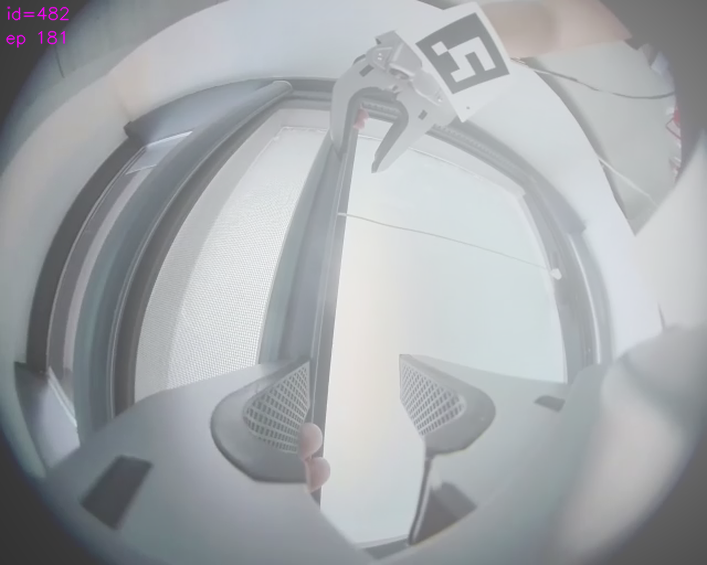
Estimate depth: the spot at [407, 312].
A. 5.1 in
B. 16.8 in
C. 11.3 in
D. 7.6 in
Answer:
D
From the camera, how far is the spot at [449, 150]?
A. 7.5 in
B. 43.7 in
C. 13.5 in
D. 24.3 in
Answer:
C
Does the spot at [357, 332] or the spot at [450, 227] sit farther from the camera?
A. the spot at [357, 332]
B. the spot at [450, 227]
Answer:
B
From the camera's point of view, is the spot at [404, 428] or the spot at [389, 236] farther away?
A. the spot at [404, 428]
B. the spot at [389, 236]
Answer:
B
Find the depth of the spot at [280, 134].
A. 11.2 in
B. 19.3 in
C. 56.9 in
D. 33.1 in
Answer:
A
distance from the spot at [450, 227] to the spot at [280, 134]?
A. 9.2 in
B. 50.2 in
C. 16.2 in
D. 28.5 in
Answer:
C
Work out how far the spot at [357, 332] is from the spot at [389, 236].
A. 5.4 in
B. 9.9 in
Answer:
A
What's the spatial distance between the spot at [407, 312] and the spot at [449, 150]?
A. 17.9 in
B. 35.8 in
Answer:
A
